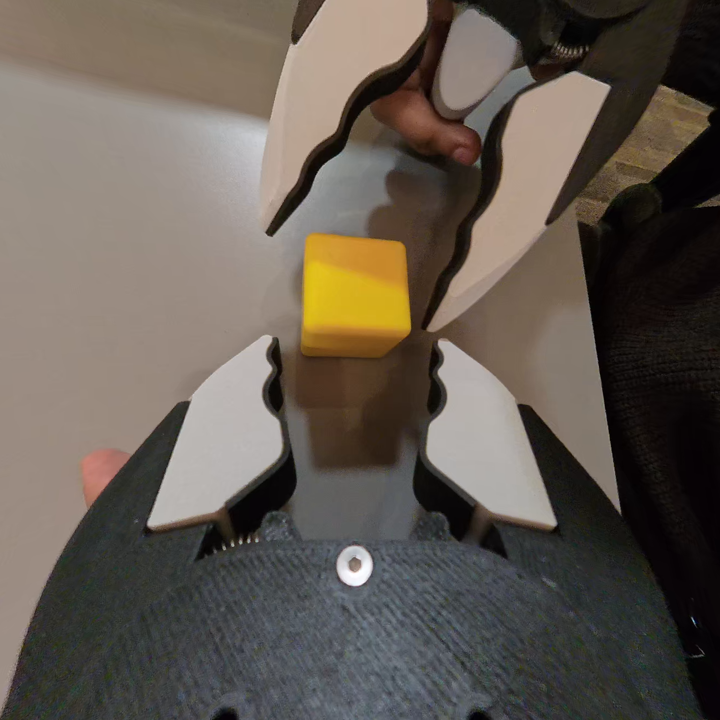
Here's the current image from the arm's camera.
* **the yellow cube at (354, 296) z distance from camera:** 11.6 cm
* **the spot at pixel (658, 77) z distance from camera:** 9.2 cm
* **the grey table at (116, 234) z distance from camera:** 14.2 cm
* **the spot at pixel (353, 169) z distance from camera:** 18.0 cm
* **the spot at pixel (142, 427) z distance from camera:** 12.6 cm
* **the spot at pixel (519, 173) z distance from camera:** 10.2 cm
